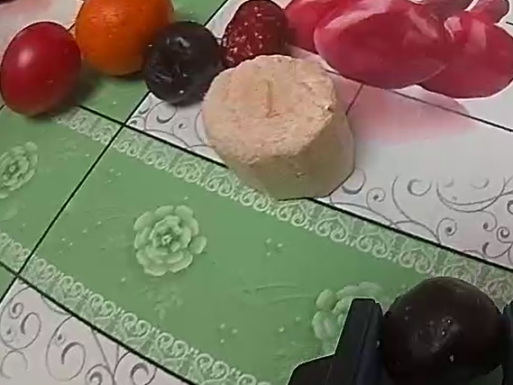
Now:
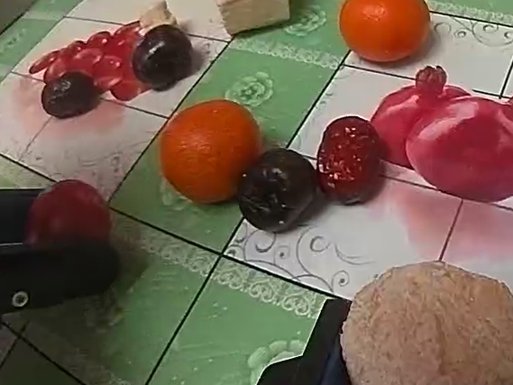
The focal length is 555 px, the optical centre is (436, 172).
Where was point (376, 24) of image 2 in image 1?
out of view
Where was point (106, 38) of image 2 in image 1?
out of view
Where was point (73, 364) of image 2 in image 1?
out of view
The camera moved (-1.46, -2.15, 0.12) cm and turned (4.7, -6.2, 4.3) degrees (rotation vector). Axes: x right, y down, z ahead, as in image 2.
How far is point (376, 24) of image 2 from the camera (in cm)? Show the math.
Same point in image 1: out of view, so can't triangulate
Estimated depth ≈ 20.5 cm
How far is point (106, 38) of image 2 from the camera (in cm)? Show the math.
Same point in image 1: out of view, so can't triangulate
Estimated depth ≈ 24.7 cm
